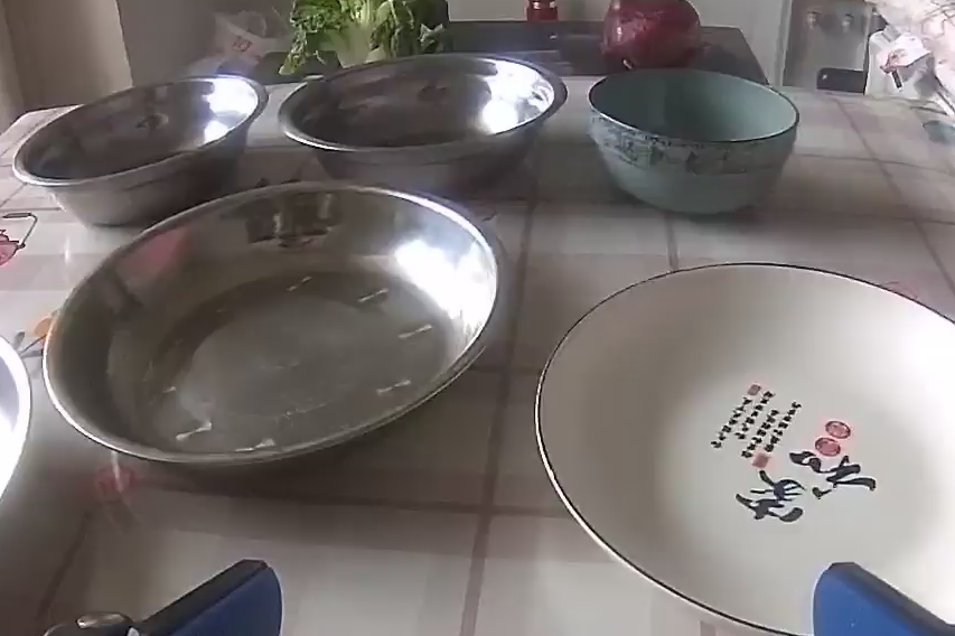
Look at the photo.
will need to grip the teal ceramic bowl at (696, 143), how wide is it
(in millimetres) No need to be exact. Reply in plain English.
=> Maybe 113 mm.
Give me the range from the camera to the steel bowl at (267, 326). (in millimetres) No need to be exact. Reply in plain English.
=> Approximately 391 mm.
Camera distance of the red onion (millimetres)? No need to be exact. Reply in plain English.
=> The camera is 754 mm from the red onion.
